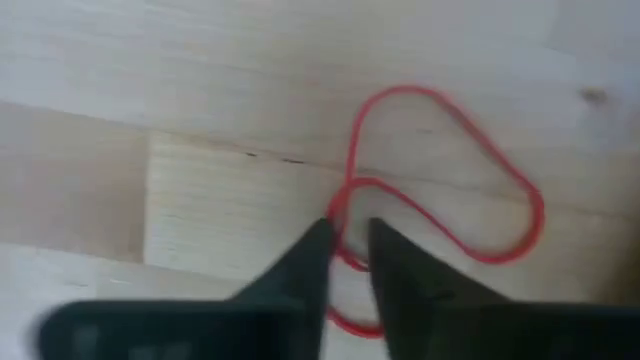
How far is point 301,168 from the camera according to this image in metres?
0.10

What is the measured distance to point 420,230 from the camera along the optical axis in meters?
0.11

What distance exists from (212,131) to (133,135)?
0.89 inches

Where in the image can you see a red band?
(345, 193)

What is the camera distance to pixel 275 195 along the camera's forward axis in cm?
10.0

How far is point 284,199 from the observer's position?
10.1cm

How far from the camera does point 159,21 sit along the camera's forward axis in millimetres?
85

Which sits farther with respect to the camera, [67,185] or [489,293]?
[67,185]

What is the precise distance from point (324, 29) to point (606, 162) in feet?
0.32

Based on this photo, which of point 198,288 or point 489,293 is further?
point 198,288

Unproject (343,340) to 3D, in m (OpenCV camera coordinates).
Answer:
(0.009, 0.058, 0.117)

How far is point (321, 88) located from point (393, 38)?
0.078 feet

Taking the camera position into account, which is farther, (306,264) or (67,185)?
(67,185)

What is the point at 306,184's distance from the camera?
100 millimetres

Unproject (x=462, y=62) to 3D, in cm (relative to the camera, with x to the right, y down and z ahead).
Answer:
(4.1, -3.3, 9.2)

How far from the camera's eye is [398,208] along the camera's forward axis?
0.10 metres

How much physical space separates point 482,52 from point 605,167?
56 mm

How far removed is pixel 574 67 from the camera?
9.3cm
